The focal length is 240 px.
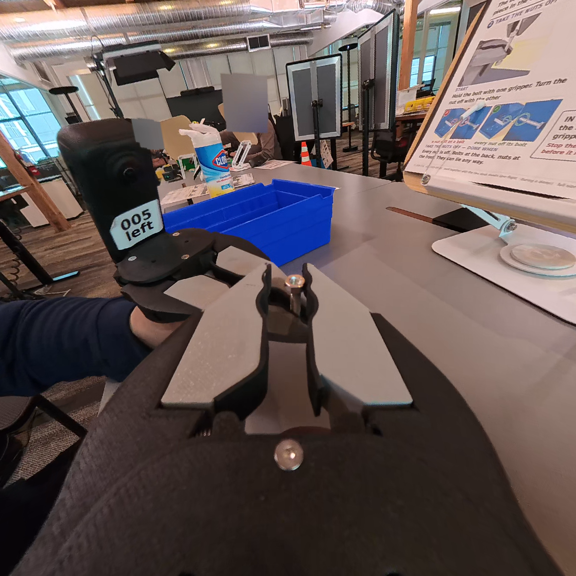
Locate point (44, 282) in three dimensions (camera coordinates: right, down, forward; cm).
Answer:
(-242.7, -5.8, 240.9)

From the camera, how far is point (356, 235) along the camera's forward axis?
48.6cm

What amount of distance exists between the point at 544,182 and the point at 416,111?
3.097 metres

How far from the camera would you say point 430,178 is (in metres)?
0.307

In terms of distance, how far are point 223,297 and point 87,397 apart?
1.568 m

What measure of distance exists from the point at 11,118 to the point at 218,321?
7.977 meters

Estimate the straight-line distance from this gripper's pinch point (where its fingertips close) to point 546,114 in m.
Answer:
0.296

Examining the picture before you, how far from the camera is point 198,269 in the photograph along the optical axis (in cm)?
18.5

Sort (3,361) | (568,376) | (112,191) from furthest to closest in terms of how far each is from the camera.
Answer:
(3,361) → (568,376) → (112,191)

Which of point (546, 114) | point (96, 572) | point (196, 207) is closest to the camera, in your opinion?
point (96, 572)

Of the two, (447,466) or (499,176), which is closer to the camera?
(447,466)

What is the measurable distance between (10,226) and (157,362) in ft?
24.558

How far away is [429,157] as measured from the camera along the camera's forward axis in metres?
0.327

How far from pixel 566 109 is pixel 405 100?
3.341 metres

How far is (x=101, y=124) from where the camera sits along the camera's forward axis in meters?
0.139

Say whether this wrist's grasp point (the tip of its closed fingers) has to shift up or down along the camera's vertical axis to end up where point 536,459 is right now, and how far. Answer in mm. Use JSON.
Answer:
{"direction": "down", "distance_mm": 131}

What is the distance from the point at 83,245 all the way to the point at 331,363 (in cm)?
441.1

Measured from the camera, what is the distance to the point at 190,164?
1.765 metres

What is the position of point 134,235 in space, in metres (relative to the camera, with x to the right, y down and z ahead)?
(-0.117, -0.040, 0.185)

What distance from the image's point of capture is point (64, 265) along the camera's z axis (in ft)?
9.320

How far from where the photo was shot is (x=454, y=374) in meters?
0.222

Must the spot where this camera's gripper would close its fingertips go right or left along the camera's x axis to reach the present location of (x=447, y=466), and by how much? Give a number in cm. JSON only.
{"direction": "right", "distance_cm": 3.4}

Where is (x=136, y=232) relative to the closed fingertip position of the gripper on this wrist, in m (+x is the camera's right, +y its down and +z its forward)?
(-0.116, -0.028, 0.032)

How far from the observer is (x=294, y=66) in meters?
1.096

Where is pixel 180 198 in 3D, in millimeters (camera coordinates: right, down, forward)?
(-482, -401, 1080)

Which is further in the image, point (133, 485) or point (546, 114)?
point (546, 114)

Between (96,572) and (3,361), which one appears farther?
(3,361)
